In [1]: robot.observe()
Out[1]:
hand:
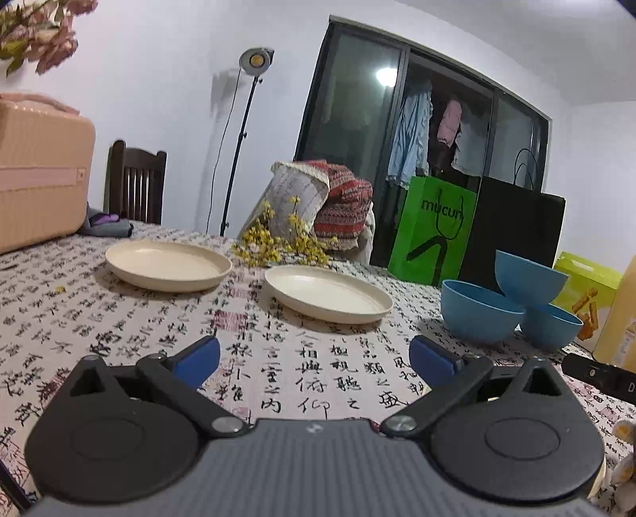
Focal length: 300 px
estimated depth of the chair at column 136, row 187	0.94 m
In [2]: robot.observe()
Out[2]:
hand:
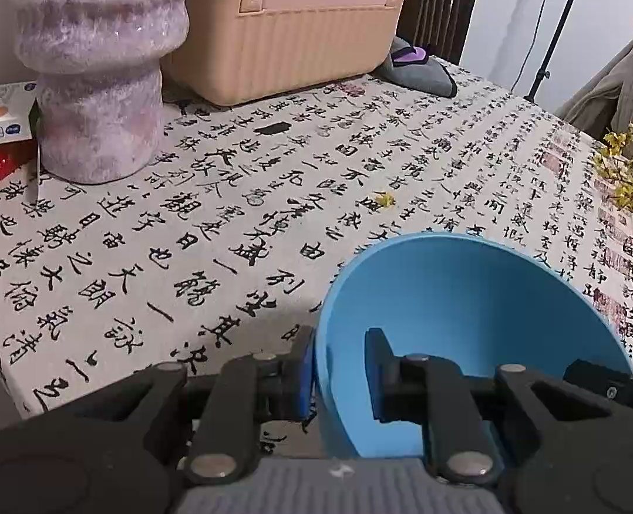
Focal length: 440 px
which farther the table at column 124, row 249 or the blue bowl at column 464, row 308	the table
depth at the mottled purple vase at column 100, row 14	0.22 m
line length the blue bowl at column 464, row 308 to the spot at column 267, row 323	0.11 m
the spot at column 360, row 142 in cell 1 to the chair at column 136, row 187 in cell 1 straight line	1.71 m
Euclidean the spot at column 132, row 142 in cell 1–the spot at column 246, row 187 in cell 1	1.03 m
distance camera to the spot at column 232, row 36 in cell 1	1.47 m
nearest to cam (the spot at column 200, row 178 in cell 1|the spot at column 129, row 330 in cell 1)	the spot at column 129, row 330 in cell 1
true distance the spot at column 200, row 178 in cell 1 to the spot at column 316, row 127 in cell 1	0.94 m
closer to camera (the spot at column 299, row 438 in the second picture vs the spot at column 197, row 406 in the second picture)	the spot at column 197, row 406 in the second picture
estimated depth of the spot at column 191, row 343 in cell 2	0.24 m
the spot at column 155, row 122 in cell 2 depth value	0.33 m
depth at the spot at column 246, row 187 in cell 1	1.90 m
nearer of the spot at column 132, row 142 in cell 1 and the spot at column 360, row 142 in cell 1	the spot at column 132, row 142 in cell 1
